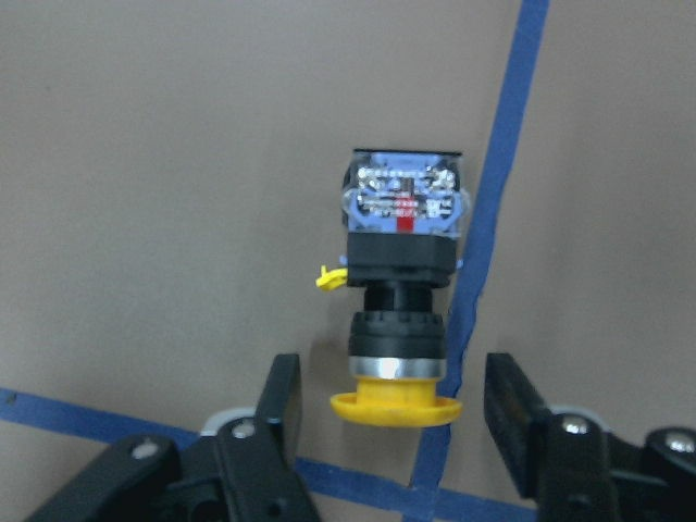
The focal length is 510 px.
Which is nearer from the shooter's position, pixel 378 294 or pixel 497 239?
pixel 378 294

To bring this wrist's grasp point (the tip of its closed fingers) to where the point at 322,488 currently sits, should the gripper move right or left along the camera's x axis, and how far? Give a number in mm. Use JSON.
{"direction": "left", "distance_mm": 23}

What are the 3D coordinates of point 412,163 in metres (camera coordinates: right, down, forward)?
(0.016, -0.028, 0.149)

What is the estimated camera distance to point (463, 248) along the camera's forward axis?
17.5cm

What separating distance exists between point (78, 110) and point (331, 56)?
0.090m

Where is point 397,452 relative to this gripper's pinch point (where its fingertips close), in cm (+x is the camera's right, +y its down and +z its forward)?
(0.2, 2.6, 0.9)

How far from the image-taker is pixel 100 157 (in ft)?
0.575

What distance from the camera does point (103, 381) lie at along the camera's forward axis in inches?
6.64

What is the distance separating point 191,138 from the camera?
6.94 inches

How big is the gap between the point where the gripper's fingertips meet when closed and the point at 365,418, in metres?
0.023

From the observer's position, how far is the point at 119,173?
175mm

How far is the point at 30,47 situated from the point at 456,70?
15.0 cm

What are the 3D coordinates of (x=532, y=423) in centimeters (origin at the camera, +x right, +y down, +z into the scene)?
(4.1, 3.8, 11.7)

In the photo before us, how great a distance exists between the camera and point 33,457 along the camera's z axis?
0.545ft

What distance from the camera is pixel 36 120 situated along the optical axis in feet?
0.577

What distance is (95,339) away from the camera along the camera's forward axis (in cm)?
17.0

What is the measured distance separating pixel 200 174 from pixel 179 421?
0.083 m

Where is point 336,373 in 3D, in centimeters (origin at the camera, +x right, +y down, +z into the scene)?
(-0.7, 3.8, 17.1)

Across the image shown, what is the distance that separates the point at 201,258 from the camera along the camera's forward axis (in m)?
0.173

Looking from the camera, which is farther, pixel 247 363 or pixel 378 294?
pixel 247 363

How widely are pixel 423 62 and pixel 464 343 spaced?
99mm

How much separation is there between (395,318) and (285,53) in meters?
0.103

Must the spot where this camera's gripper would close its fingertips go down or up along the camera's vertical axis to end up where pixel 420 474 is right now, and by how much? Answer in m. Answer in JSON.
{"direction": "down", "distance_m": 0.033}

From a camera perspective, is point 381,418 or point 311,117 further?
point 311,117

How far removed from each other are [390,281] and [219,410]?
0.074 m
